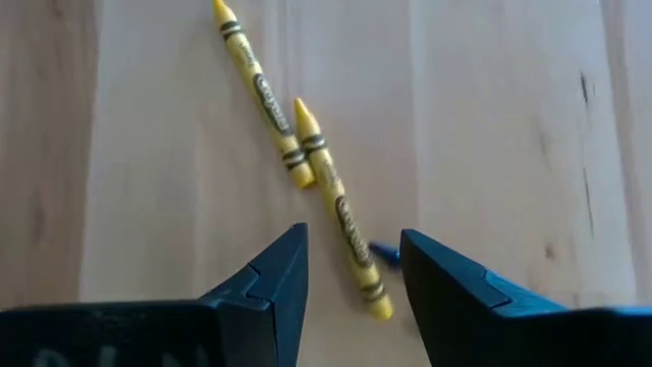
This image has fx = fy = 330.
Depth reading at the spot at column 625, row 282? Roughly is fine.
13cm
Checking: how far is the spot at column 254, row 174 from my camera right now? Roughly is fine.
14cm
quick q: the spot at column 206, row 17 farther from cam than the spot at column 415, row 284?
yes
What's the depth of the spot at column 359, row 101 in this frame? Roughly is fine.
14cm
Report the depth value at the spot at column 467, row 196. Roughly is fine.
14cm
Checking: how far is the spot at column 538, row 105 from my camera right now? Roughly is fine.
14cm
